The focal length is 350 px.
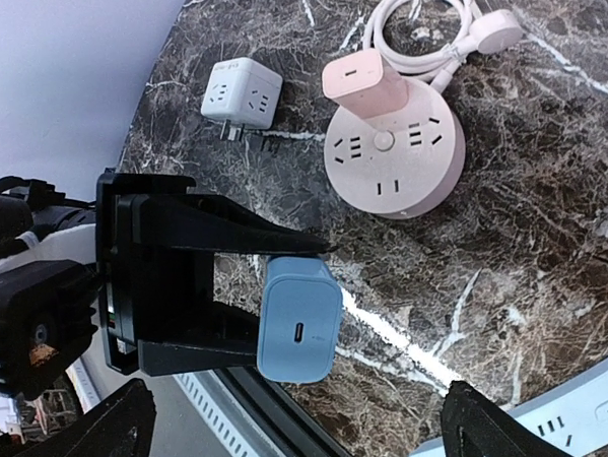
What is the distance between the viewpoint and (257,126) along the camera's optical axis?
0.330 metres

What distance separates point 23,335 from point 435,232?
23.3cm

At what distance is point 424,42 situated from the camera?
24.2cm

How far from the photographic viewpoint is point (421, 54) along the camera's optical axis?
244 mm

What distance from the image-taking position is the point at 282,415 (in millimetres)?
293

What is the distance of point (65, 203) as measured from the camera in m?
0.239

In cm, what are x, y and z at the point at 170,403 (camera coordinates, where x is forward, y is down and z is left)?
(41.0, 23.9, 18.2)

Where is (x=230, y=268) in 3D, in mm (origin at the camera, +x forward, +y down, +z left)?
(355, 42, 76)

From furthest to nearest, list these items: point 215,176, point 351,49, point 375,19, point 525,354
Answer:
point 215,176 > point 351,49 > point 375,19 > point 525,354

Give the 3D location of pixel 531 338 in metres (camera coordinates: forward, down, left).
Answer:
(0.180, 0.069, -0.143)

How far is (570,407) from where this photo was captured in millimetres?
136

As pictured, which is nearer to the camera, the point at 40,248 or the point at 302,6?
the point at 40,248

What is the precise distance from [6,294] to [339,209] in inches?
9.43

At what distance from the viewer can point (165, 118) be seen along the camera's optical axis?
1.598 feet

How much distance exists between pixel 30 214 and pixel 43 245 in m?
0.079

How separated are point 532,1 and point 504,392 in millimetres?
281

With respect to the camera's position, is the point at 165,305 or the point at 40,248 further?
the point at 165,305

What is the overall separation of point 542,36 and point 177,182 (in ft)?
0.872

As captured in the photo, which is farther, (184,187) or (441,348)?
(441,348)

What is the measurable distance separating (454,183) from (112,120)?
0.632m

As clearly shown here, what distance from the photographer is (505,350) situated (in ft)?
0.621

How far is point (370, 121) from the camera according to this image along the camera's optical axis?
0.770ft

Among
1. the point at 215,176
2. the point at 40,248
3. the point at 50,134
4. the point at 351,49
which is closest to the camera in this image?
the point at 40,248
